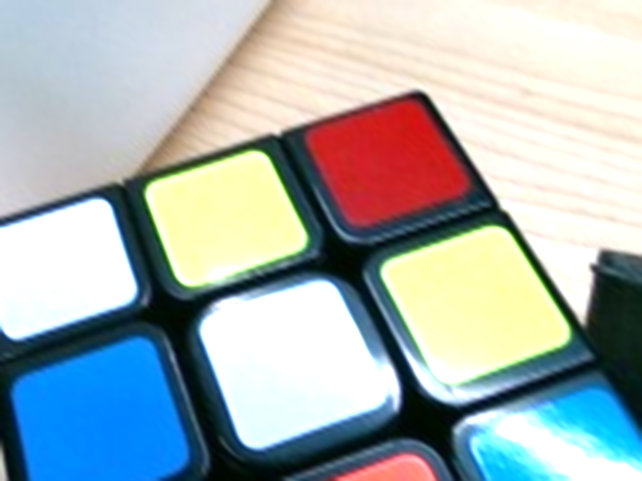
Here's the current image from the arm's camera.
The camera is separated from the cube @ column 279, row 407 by 6 cm.
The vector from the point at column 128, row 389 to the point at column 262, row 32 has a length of 13 cm.
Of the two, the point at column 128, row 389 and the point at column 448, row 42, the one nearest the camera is the point at column 128, row 389.
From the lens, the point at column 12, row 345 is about 7 cm away.
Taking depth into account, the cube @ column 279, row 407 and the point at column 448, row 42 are 14 cm apart.
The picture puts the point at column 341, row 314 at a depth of 7 cm.
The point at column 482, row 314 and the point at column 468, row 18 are 13 cm apart.
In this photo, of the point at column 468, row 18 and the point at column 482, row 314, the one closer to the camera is the point at column 482, row 314.
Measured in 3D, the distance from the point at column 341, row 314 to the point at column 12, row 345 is 3 cm.
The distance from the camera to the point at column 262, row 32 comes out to 18 cm.
